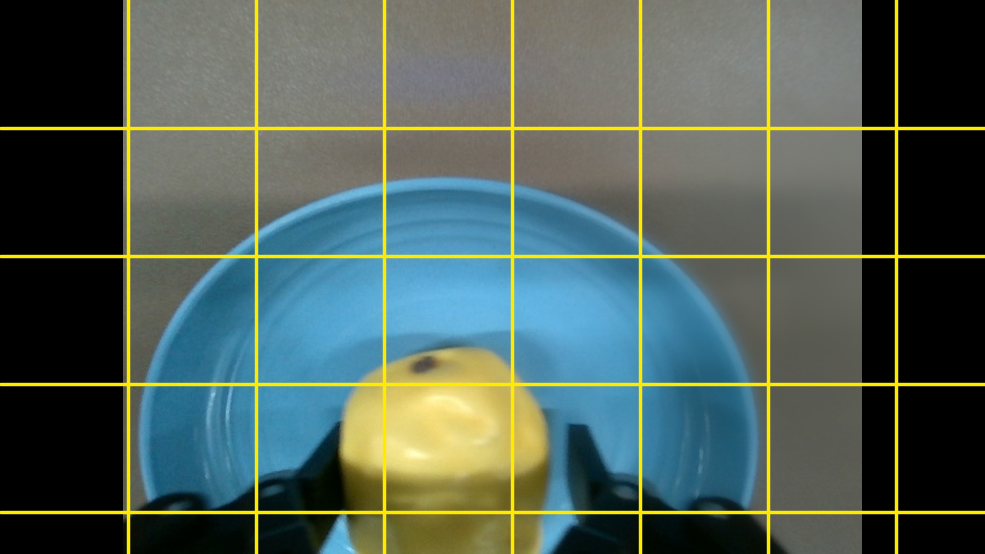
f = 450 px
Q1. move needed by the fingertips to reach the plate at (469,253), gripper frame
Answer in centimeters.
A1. 0.2 cm to the right, 6.9 cm up and 0.5 cm back

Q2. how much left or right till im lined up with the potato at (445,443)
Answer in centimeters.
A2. 0.3 cm to the left

